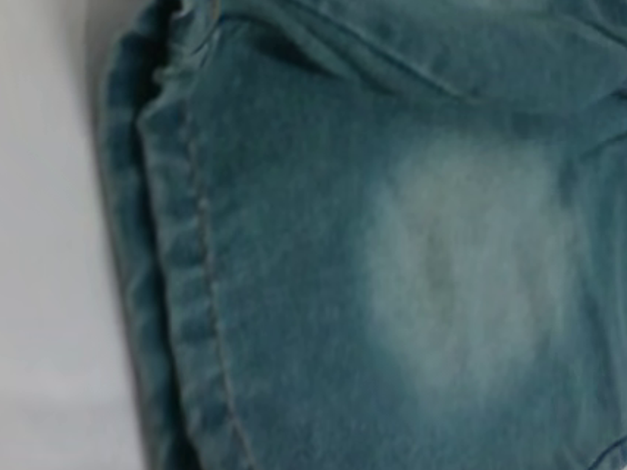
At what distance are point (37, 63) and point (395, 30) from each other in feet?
0.381

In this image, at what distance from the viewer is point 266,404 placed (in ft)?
0.747

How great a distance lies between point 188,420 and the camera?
0.666 feet

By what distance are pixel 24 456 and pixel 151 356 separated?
37 millimetres

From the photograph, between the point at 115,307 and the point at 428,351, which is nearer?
the point at 115,307

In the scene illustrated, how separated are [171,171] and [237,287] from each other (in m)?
0.036

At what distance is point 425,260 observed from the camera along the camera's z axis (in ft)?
0.987

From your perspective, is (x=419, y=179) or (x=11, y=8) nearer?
(x=11, y=8)

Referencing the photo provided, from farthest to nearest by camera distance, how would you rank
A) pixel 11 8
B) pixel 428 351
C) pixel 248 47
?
1. pixel 428 351
2. pixel 248 47
3. pixel 11 8

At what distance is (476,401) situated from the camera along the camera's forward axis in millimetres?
320

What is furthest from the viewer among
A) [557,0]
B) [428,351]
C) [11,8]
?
[557,0]

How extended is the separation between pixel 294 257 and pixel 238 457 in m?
0.056

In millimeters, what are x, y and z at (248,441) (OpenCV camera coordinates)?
(-16, 51, 220)

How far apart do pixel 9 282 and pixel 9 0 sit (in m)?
0.057

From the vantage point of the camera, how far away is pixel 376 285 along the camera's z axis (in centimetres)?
27.6

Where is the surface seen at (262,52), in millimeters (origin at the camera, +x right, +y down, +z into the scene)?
(-14, -50, 241)

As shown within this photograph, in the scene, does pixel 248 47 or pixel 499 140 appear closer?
pixel 248 47

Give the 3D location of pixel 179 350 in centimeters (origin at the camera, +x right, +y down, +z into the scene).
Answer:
(-3.0, 2.6, 20.2)

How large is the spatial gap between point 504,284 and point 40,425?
0.696 ft

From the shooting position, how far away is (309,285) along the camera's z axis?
248 millimetres

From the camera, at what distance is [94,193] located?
19.2cm

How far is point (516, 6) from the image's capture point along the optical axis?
1.248 feet

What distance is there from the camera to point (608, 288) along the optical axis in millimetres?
430
